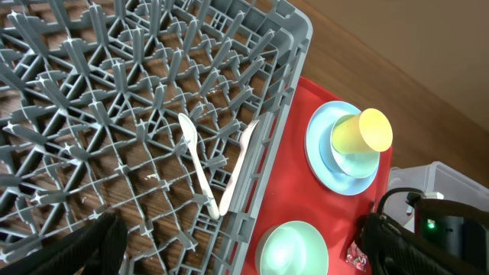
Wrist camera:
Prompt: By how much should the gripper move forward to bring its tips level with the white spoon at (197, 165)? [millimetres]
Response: ~228 mm

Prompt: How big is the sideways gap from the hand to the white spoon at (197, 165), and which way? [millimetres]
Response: left: 67 mm

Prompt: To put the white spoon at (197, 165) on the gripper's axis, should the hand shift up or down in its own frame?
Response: down

